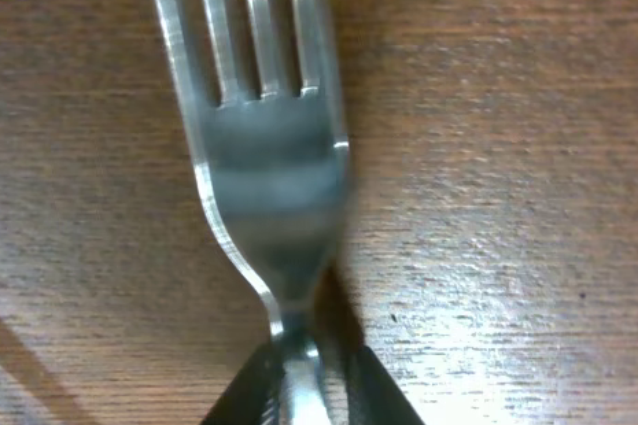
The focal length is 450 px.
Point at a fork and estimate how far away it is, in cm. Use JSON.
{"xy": [266, 136], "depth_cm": 8.0}
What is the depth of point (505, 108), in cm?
8.1
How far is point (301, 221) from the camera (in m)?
0.09
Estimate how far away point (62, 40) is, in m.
0.08
